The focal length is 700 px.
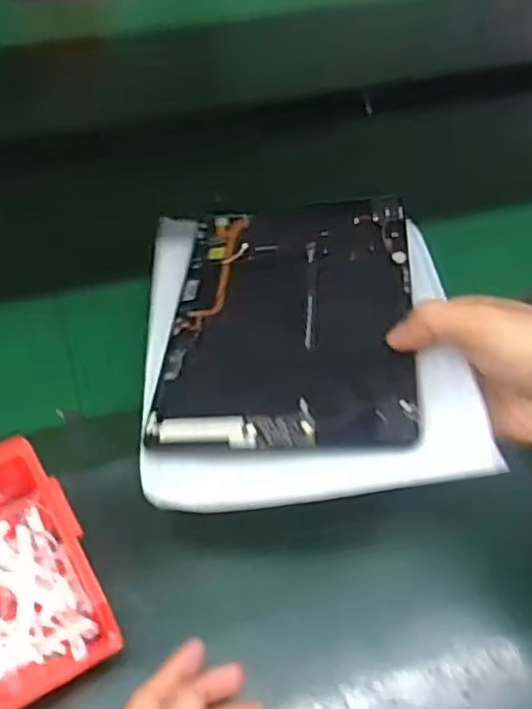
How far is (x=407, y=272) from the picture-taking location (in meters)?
0.468

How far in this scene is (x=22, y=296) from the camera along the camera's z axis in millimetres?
566

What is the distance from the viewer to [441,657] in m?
0.420

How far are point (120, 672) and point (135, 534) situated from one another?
0.274ft

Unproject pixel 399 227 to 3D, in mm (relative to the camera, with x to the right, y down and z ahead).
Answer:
(95, -89, 504)

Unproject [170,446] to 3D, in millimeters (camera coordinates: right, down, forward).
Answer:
(-54, 52, 390)

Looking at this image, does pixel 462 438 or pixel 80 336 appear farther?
pixel 80 336

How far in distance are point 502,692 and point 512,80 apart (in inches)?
58.31

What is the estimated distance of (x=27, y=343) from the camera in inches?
21.21

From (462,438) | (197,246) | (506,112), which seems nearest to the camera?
(462,438)

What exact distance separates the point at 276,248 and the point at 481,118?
1337 mm

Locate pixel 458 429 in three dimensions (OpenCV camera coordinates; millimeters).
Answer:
(103, 41, 375)

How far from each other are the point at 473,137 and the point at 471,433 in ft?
4.843

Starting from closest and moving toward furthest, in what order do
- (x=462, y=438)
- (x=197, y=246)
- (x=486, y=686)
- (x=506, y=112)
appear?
(x=462, y=438) → (x=486, y=686) → (x=197, y=246) → (x=506, y=112)

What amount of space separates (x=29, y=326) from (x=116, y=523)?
18.9 centimetres

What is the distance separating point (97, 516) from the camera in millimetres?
443

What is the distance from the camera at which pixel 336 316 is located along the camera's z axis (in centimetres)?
44.5

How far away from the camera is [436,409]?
0.381 metres

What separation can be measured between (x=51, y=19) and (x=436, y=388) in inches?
32.08

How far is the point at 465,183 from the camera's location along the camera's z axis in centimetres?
173.5

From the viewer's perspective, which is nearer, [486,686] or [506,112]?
[486,686]

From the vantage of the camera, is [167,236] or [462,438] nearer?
[462,438]

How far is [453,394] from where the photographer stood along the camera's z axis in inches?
15.20
